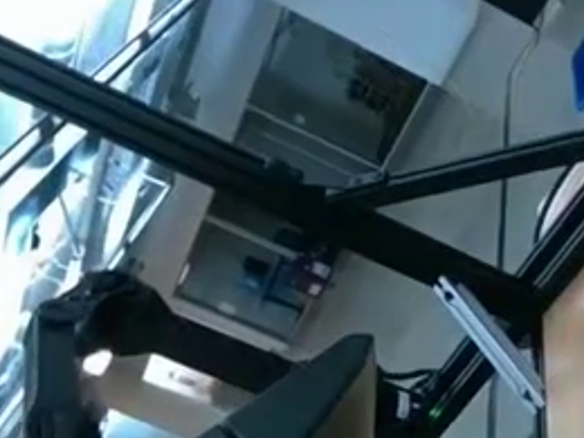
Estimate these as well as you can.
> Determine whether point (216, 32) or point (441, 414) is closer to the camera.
point (441, 414)
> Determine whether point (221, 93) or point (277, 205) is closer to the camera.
point (277, 205)
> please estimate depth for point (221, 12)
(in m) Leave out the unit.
5.16
